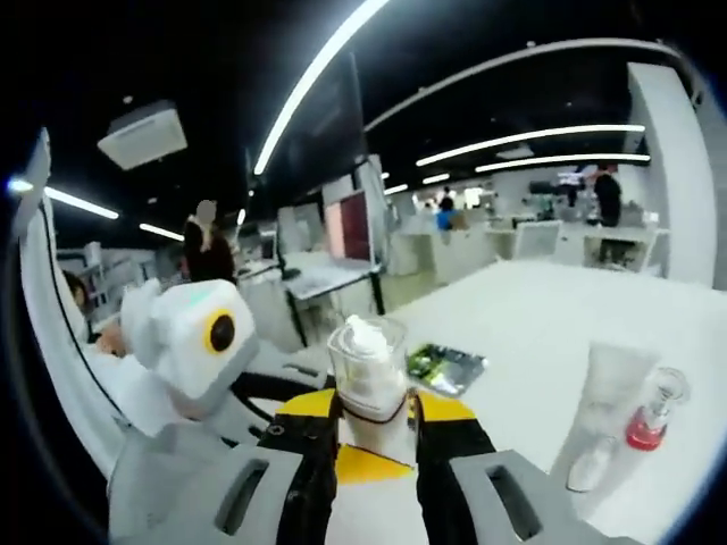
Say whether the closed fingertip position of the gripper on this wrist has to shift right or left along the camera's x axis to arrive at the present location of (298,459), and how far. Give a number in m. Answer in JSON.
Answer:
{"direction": "left", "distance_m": 0.036}

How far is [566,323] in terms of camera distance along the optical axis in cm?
43.6

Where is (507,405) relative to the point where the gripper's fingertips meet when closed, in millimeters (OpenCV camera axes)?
(179, 126, 157)

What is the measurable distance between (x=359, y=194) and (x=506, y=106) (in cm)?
357.2

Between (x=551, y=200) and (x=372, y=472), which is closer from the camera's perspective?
(x=372, y=472)

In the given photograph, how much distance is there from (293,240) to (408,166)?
272.9 centimetres

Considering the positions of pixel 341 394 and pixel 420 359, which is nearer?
pixel 341 394

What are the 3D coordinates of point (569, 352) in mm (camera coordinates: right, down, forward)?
(370, 133, 342)

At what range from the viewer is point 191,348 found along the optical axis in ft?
0.304

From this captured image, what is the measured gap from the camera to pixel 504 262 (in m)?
1.028

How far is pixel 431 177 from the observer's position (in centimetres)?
441.2

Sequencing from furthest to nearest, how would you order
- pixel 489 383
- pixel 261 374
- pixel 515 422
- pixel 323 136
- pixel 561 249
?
pixel 561 249 → pixel 323 136 → pixel 489 383 → pixel 515 422 → pixel 261 374

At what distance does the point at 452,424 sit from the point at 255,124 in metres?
3.059

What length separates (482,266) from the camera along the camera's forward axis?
2554mm

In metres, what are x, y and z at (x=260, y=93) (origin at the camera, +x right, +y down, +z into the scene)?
(-1.143, -1.848, 1.563)

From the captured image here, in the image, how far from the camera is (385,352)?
96 millimetres

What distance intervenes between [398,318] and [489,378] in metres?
0.351

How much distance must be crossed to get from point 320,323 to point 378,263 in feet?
5.278

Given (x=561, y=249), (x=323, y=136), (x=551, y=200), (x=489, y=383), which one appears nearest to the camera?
(x=489, y=383)

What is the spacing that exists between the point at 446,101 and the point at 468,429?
12.318 feet

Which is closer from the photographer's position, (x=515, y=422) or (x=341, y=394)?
(x=341, y=394)

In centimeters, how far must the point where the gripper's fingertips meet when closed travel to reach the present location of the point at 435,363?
33.2

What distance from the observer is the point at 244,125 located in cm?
196.1

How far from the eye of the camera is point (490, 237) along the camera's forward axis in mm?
2430

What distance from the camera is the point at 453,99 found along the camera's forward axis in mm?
2497

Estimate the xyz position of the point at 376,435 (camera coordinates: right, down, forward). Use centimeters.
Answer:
(-0.1, 8.0, 10.8)

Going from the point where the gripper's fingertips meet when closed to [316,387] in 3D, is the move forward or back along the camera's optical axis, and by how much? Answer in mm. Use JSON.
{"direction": "forward", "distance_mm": 23}
